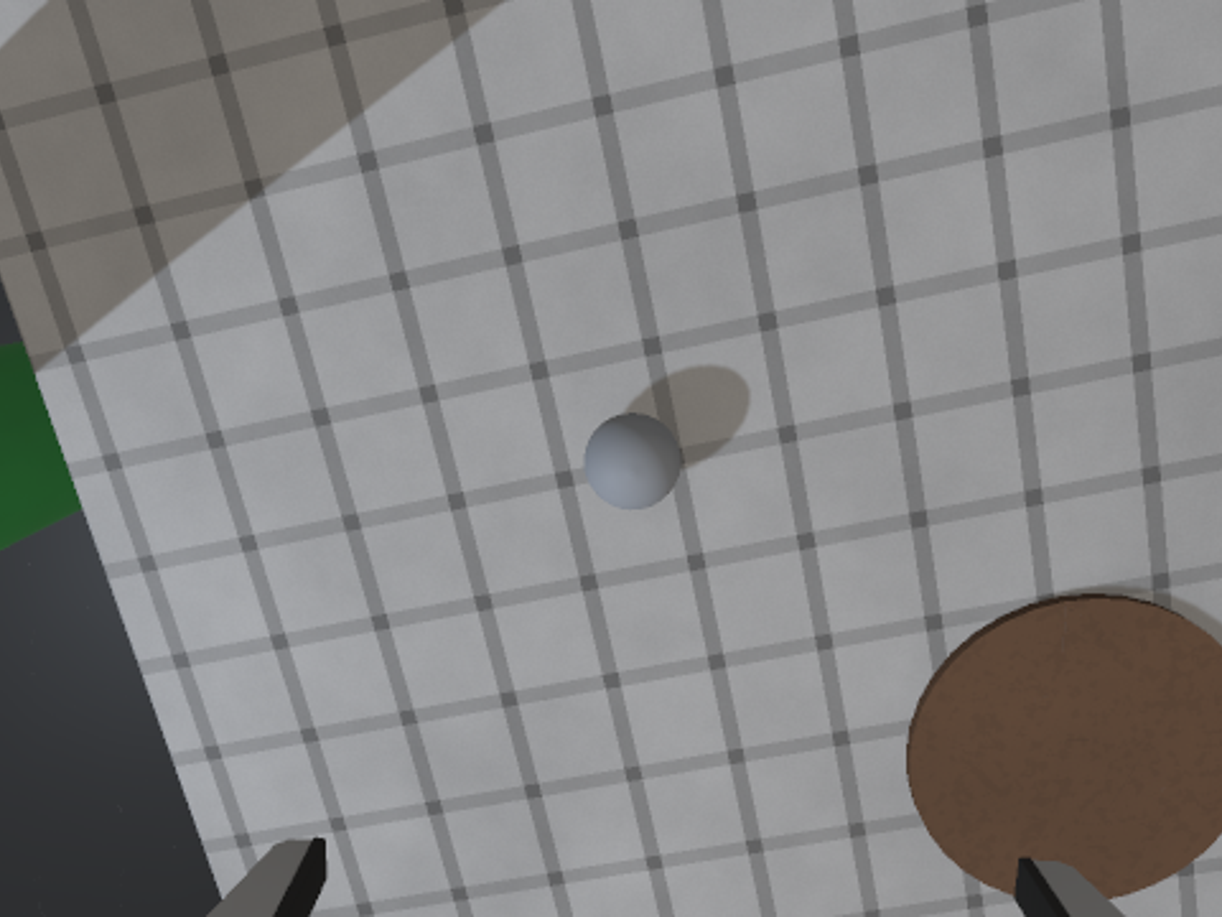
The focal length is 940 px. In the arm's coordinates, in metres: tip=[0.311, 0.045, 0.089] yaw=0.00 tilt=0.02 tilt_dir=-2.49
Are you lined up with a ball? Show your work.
Ball: at (632, 462)
Where the gripper would land: (645, 447)
Offset right in the picture ≈ -0.004 m
Offset up in the picture ≈ -0.004 m
Picture right, in the arm's axes = (cos(yaw), sin(yaw)) = (cos(0.00), sin(0.00)) = (1.000, 0.000)
Picture up, in the arm's axes = (-sin(yaw), cos(yaw)) = (0.000, 1.000)
Move = offset right × picture right + offset up × picture up = -0.004 × (1.000, 0.000) + (-0.004) × (0.000, 1.000) = (-0.004, -0.004) m
New position = tip + move = (0.311, 0.045) + (-0.004, -0.004) = (0.307, 0.041) m
Distance to move = √((-0.004)² + (-0.004)²) = 0.006 m
Lined up (within 0.02 m)? 0.006 < 0.02, so yes
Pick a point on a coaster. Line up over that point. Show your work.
Coaster: at (1083, 742)
Where the gripper would land: (645, 447)
Offset right in the picture ≈ 0.132 m
Offset up in the picture ≈ -0.092 m
Picture right, in the arm's axes = (cos(yaw), sin(yaw)) = (cos(0.00), sin(0.00)) = (1.000, 0.000)
Picture up, in the arm's axes = (-sin(yaw), cos(yaw)) = (0.000, 1.000)
Move = offset right × picture right + offset up × picture up = 0.132 × (1.000, 0.000) + (-0.092) × (0.000, 1.000) = (0.132, -0.092) m
New position = tip + move = (0.311, 0.045) + (0.132, -0.092) = (0.443, -0.047) m
Distance to move = √(0.132² + (-0.092)²) = 0.161 m
Lined up before moving (within 0.02 m)? 0.161 ≥ 0.02, so no
